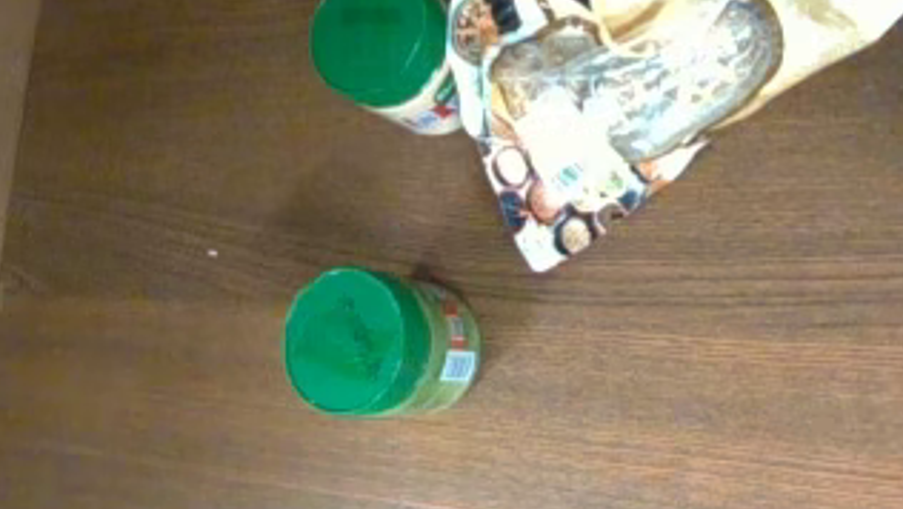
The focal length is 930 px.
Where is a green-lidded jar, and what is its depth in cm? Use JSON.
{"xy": [381, 344], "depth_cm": 41.0}
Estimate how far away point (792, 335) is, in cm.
41.7
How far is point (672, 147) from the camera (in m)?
0.443
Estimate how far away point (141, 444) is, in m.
0.564
